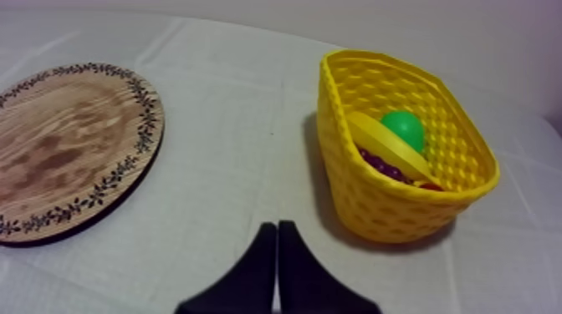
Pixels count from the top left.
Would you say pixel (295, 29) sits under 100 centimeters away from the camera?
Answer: Yep
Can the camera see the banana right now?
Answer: Yep
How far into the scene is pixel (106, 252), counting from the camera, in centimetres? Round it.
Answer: 25 centimeters
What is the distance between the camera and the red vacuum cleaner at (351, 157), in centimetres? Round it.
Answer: Not found
